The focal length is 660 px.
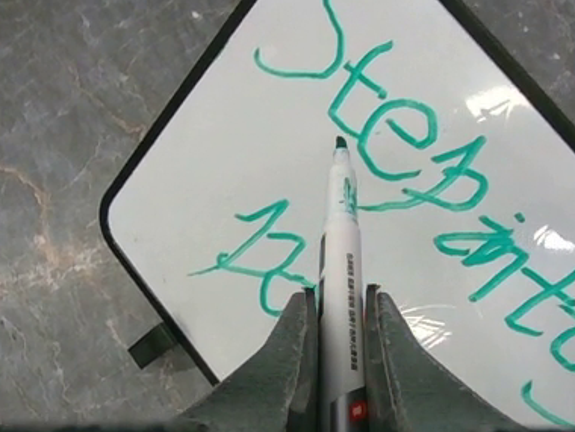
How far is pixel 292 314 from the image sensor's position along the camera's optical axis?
0.413ft

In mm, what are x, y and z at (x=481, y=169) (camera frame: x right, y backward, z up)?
(72, -236, 17)

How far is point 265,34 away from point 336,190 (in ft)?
0.43

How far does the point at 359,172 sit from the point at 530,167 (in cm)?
6.8

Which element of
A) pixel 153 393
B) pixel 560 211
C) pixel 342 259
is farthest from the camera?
pixel 153 393

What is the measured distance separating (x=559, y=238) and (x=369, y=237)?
2.96 inches

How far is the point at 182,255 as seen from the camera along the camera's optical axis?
32.3cm

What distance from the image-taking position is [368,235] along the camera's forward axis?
267mm

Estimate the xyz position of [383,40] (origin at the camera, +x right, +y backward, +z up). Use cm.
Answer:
(3.7, -24.7, 6.6)

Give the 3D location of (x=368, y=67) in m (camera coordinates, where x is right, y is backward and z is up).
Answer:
(0.032, -0.253, 0.057)

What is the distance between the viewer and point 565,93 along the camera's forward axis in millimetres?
396

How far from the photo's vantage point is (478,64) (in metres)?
0.23

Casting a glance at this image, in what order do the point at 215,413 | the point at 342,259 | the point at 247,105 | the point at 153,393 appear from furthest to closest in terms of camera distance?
the point at 153,393 > the point at 247,105 > the point at 342,259 > the point at 215,413

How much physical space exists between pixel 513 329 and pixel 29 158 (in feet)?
0.93

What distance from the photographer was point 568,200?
0.728 feet

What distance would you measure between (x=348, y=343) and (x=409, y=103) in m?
0.14

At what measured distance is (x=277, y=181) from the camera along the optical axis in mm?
285

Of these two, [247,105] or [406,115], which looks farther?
[247,105]

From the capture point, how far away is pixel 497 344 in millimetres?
246

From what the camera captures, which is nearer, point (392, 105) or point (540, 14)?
point (392, 105)

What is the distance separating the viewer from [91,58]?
40.2 cm

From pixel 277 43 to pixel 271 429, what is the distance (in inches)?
8.61

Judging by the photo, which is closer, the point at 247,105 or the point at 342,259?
the point at 342,259
